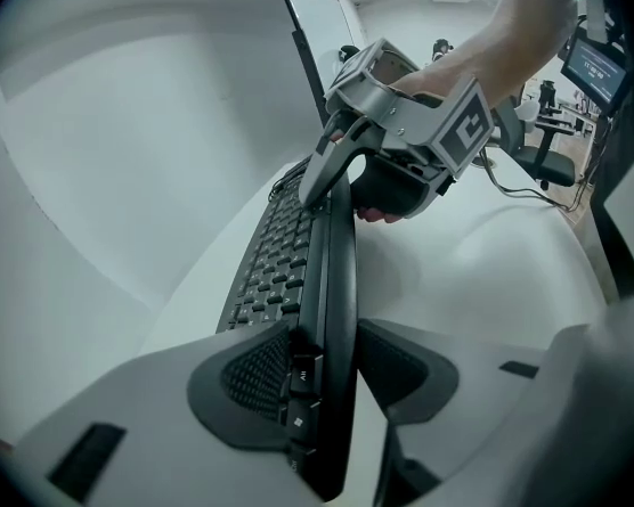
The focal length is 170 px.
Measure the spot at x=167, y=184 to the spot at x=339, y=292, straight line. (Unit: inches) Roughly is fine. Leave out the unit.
21
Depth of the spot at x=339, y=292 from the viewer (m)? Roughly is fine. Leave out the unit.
0.12
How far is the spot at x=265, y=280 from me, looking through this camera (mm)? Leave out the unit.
146
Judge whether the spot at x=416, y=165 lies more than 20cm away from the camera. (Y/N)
N
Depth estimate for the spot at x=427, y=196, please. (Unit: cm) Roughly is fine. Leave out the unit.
13
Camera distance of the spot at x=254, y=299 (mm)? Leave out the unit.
141
